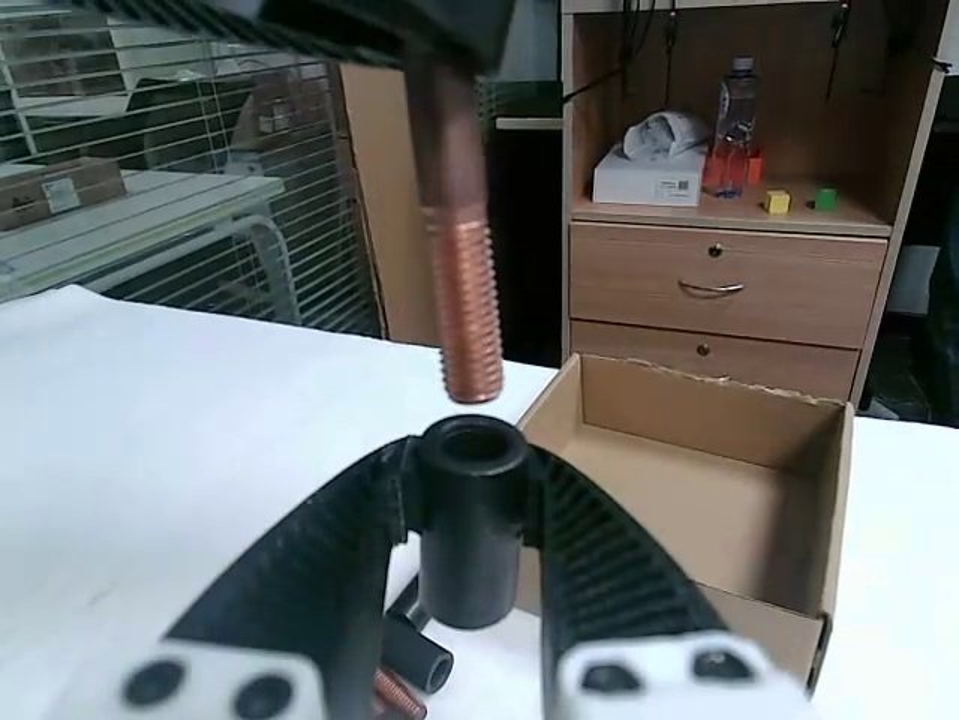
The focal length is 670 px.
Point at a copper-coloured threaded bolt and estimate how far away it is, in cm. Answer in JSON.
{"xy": [441, 90], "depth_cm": 9.9}
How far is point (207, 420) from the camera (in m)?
0.47
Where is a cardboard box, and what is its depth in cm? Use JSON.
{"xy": [730, 471], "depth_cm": 38.7}
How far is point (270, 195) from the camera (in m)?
1.11
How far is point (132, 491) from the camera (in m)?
0.40
